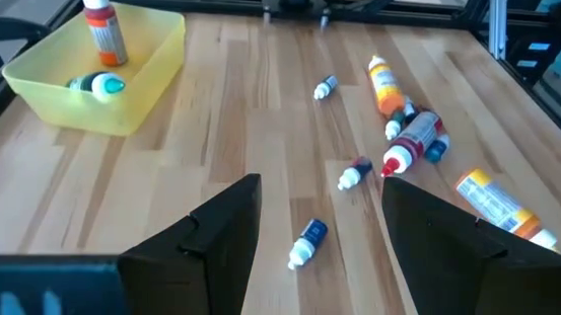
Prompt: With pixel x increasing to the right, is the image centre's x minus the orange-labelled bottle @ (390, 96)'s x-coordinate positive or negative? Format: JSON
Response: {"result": "negative"}

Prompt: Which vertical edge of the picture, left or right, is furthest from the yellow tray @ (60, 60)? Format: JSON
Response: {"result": "right"}

